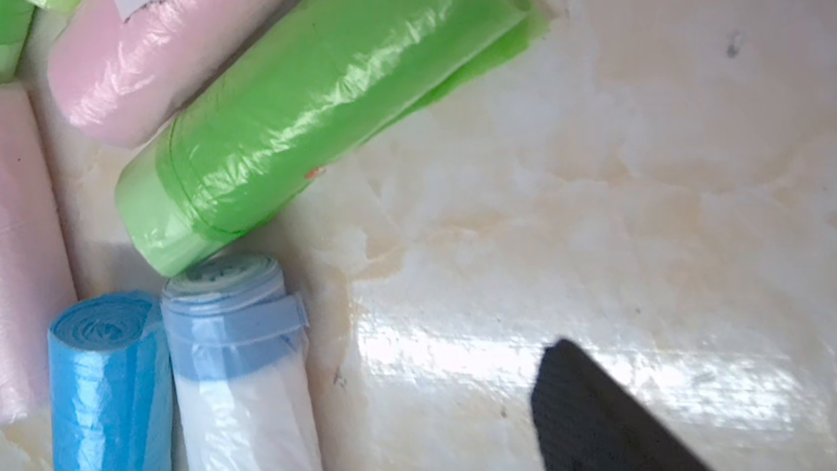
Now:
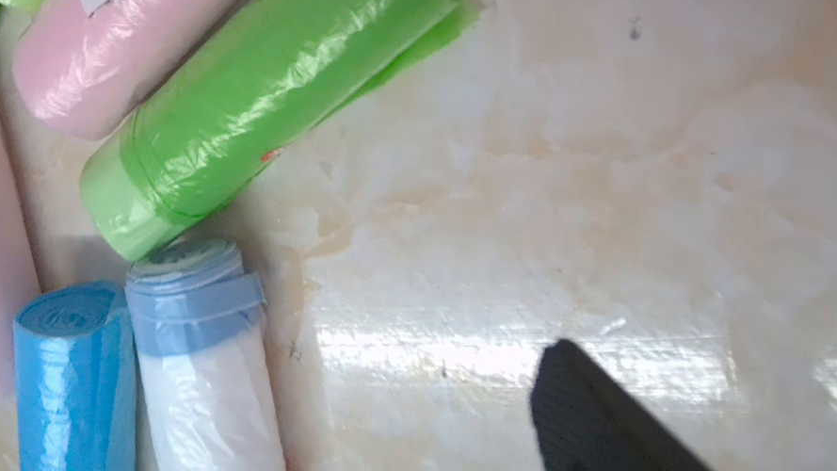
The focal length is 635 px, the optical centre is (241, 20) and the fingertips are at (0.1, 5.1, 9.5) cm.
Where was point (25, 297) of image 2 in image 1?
[61, 304]
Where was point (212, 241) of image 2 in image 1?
[252, 258]
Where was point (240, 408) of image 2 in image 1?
[280, 438]
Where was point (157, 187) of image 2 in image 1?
[195, 202]
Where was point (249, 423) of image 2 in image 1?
[290, 454]
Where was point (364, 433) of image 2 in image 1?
[414, 470]
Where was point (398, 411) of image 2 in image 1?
[452, 449]
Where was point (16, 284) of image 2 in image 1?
[51, 290]
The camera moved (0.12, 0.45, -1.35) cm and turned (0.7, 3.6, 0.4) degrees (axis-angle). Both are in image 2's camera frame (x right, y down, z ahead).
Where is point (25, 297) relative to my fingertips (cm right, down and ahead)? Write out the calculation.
In image 1: (61, 304)
Lens distortion: small
With the camera's turn undone = (61, 304) rotated by (-0.7, -3.6, -0.4) degrees = (18, 321)
Disparity in y = 321 − 297 = 24 px
Pixels from centre = 321 − 20 = 301 px
Depth = (focal length × move down − pixels from centre × move ahead) ÷ disparity = (635 × 0.45 − 301 × (-1.35)) ÷ 24 = (285.75 − (-406.35)) ÷ 24 = 692.1 ÷ 24 = 28.8 cm
Right of the camera ≈ -9.8 cm
Down from the camera ≈ 11.7 cm
From the fingertips = (right, down, depth) − fingertips = (-9.8, 11.7, 28.8) − (0.1, 5.1, 9.5) = (-9.9, 6.6, 19.3) cm
Would the fingertips close on that exact spot? no
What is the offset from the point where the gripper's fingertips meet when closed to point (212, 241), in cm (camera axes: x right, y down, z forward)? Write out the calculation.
In image 1: (252, 258)
Lens distortion: small
With the camera's turn undone = (252, 258) rotated by (-0.7, -3.6, -0.4) degrees = (214, 267)
Disparity in y = 267 − 241 = 26 px
Pixels from centre = 267 − 20 = 247 px
Depth = (focal length × move down − pixels from centre × move ahead) ÷ disparity = (635 × 0.45 − 247 × (-1.35)) ÷ 26 = (285.75 − (-333.45)) ÷ 26 = 619.2 ÷ 26 = 23.8 cm
Right of the camera ≈ -1.1 cm
Down from the camera ≈ 7.7 cm
From the fingertips = (right, down, depth) − fingertips = (-1.1, 7.7, 23.8) − (0.1, 5.1, 9.5) = (-1.2, 2.6, 14.3) cm
Would the fingertips close on that exact spot? no
